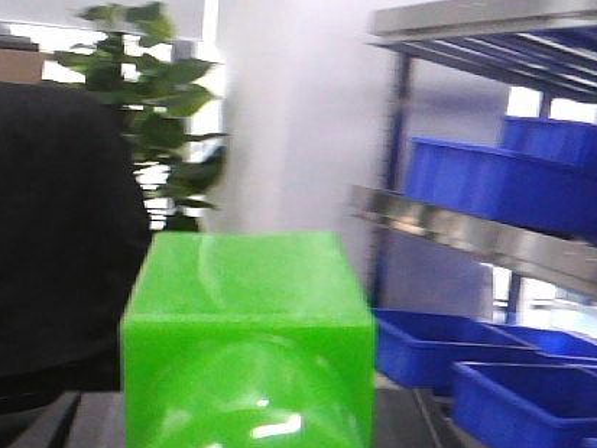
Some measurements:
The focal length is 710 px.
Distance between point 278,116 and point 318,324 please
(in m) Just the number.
2.28
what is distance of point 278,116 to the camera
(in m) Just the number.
2.34
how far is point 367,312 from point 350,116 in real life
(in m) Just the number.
2.30
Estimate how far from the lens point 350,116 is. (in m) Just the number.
2.35
